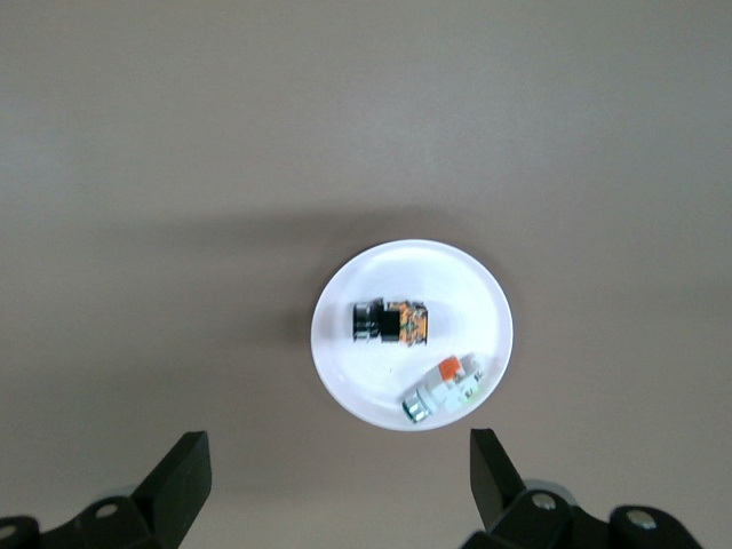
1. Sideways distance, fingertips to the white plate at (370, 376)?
Right: 1.5 centimeters
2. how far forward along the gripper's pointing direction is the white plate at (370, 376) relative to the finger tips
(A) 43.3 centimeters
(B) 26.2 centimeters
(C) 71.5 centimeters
B
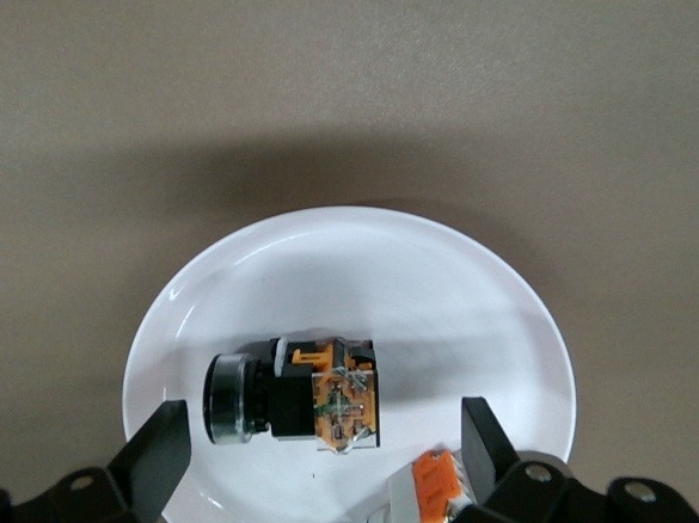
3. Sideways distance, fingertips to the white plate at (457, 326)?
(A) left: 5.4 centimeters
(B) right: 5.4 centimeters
B
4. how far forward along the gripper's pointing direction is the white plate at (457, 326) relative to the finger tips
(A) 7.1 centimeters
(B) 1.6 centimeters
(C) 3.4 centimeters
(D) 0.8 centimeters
C
